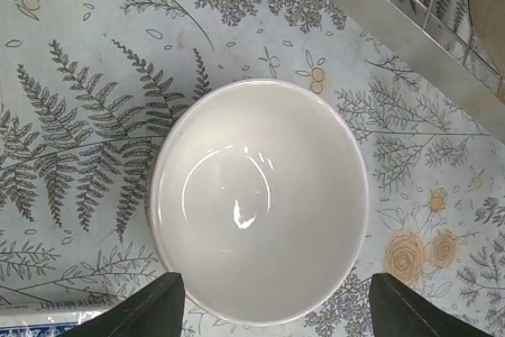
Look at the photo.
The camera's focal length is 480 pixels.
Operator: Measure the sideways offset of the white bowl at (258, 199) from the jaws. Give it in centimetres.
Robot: 1.4 centimeters to the left.
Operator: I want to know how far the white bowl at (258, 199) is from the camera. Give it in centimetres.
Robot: About 28.9 centimeters.
